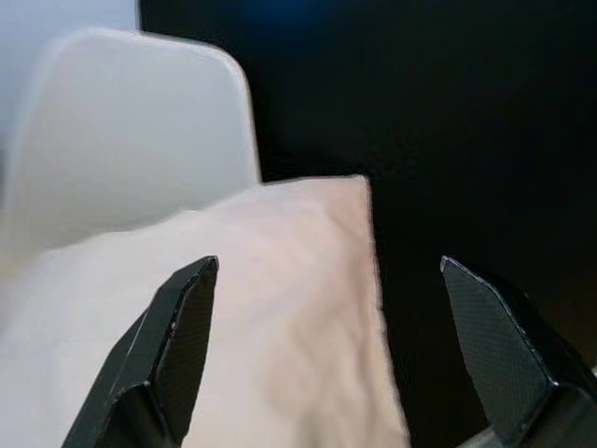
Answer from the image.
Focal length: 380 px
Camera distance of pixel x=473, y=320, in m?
It's roughly 0.09 m from the lens.
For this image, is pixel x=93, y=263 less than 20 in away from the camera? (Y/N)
Y.
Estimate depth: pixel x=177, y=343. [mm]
Close to 77 mm.
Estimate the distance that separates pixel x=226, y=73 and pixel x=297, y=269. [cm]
Roughly 26 cm.
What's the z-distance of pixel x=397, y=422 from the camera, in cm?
About 28 cm from the camera.
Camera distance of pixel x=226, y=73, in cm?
Depth: 43 cm.
